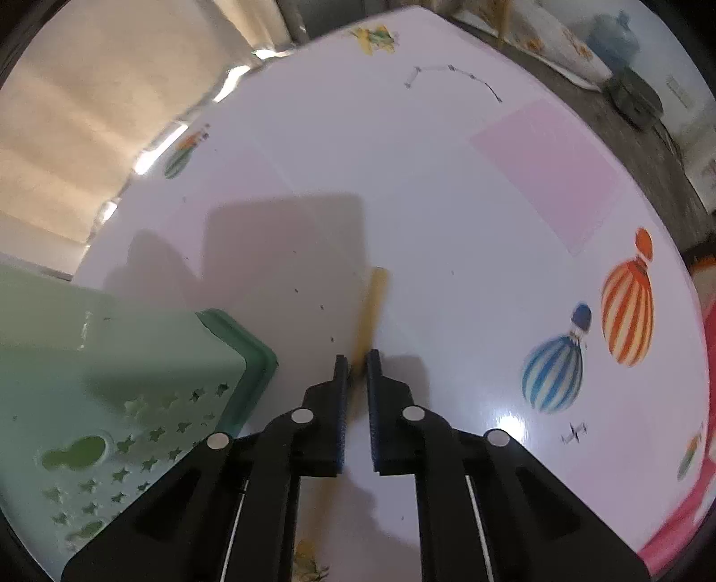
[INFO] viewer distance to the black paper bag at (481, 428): black paper bag not visible
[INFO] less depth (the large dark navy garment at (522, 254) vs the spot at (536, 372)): large dark navy garment not found
[INFO] camera depth of the spot at (311, 511): 15.3 centimeters
